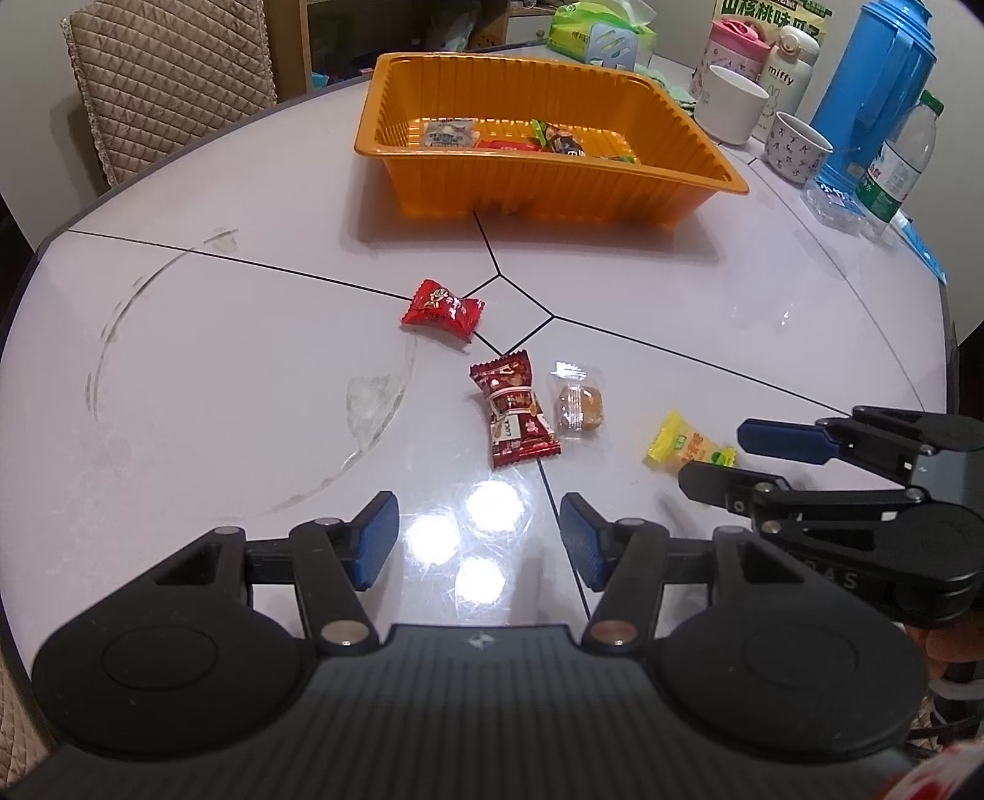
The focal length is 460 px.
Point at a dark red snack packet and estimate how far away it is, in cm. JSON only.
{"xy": [517, 423], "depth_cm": 21.8}
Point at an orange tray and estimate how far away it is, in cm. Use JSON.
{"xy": [616, 112], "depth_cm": 39.7}
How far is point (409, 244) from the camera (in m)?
0.29
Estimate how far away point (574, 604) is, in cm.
18.8
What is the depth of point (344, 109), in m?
0.40
